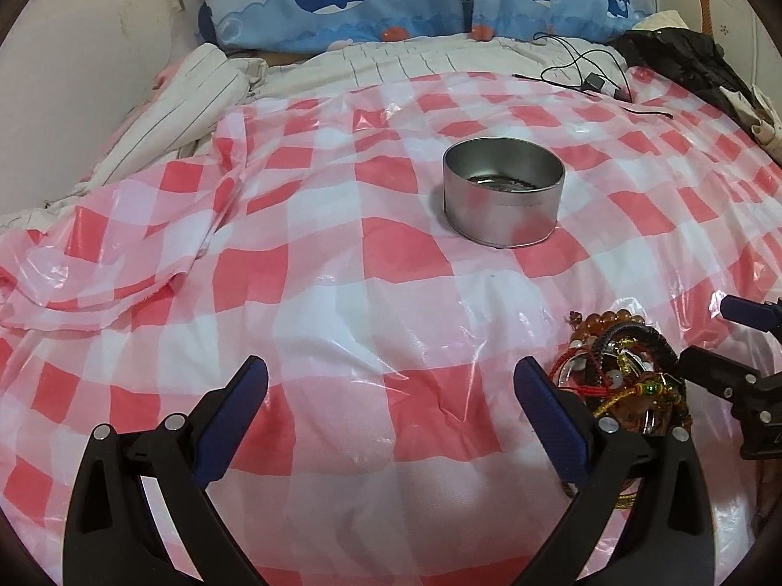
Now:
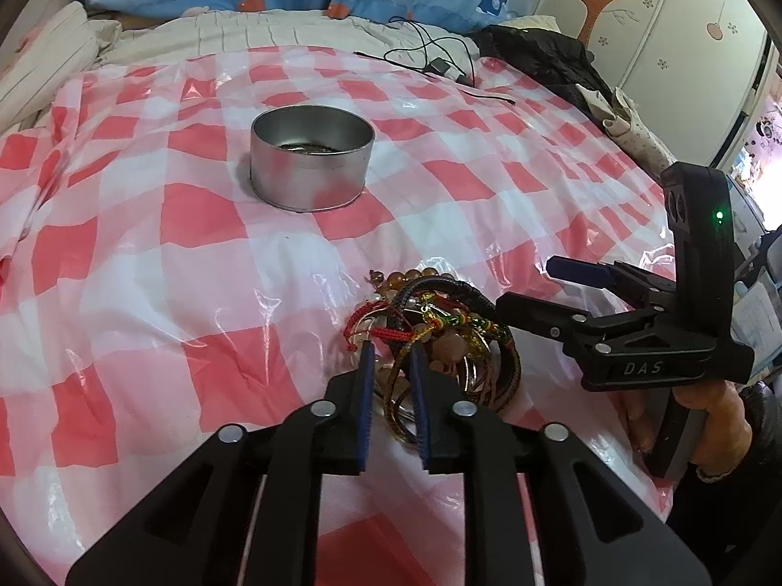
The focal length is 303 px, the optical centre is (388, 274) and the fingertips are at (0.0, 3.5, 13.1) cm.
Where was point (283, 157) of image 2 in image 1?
[481, 192]
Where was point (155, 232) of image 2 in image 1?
[358, 266]
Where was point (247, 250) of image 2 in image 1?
[454, 287]
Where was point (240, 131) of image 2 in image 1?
[425, 162]
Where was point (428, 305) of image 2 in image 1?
[622, 350]
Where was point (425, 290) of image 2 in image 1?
[623, 335]
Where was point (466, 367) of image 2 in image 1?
[646, 418]
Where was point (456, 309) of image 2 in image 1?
[644, 353]
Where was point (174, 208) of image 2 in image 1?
[375, 242]
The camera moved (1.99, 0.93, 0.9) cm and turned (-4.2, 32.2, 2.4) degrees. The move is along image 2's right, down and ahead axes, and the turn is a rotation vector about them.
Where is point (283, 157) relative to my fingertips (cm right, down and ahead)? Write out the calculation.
Match in image 1: (481, 192)
Lens distortion: too large to triangulate
Depth by eye ≈ 18.1 cm
Right of the camera ≈ -6.9 cm
Down from the camera ≈ -7.8 cm
From the fingertips = (right, down, depth) − fingertips = (-6.9, -7.8, 18.1) − (0.0, 3.5, 13.1) = (-6.9, -11.3, 5.0) cm
Between the fingers? no
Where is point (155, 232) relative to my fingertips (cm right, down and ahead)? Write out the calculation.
Match in image 1: (358, 266)
Lens distortion: too large to triangulate
Depth by eye ≈ 13.1 cm
Right of the camera ≈ -13.0 cm
Down from the camera ≈ -2.3 cm
From the fingertips = (right, down, depth) − fingertips = (-13.0, -2.3, 13.1) − (0.0, 3.5, 13.1) = (-13.0, -5.8, 0.0) cm
Between the fingers? no
